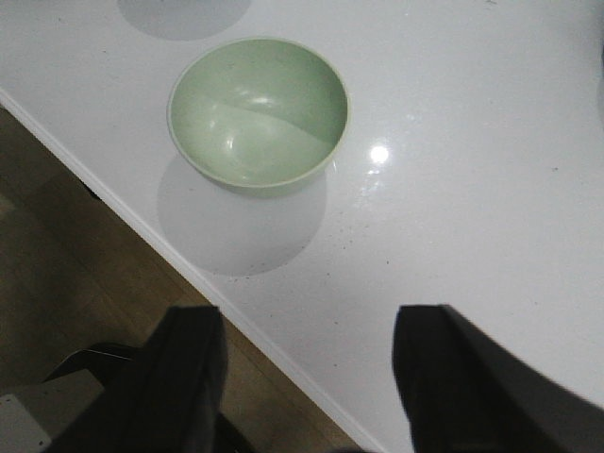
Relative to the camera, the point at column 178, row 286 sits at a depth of 1.044 metres.
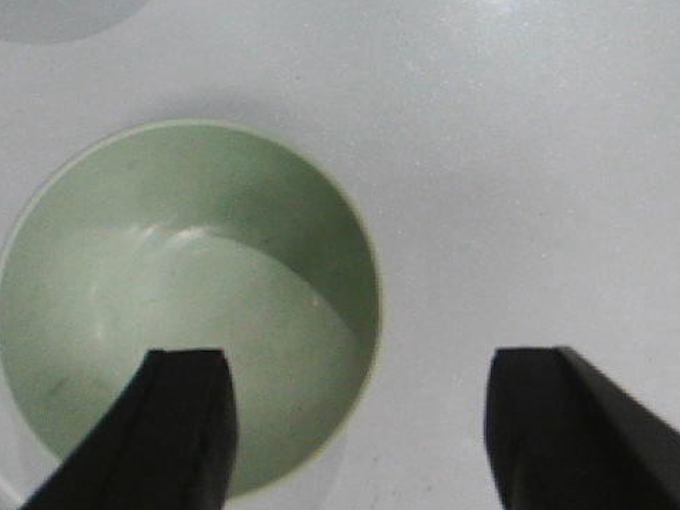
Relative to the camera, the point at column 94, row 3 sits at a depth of 0.308 metres.
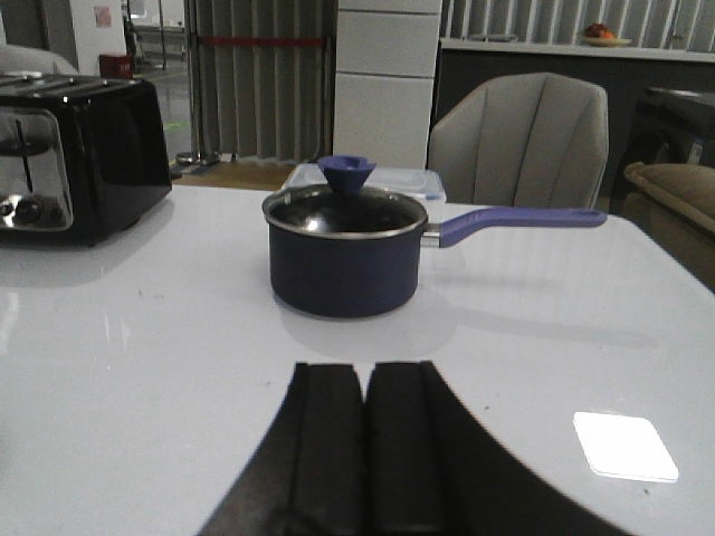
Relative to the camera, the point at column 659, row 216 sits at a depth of 1.406 metres.
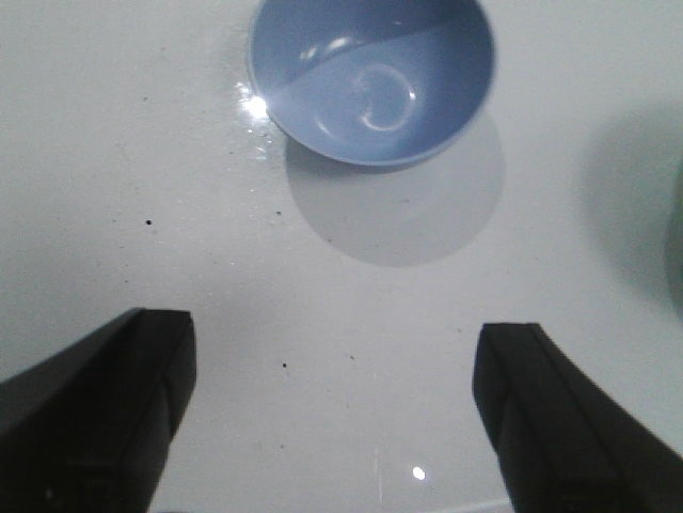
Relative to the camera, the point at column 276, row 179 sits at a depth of 0.324 metres.
